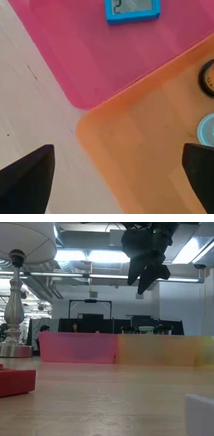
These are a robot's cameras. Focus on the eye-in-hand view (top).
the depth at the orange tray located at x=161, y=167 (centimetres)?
around 28.2 cm
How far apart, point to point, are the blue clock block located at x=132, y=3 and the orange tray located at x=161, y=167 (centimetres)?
around 19.3 cm
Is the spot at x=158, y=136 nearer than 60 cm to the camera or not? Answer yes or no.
yes
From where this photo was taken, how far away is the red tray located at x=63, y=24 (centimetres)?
around 30.8 cm
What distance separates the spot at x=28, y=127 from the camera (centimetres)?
around 29.8 cm
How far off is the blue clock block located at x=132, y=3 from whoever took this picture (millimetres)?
around 289 mm
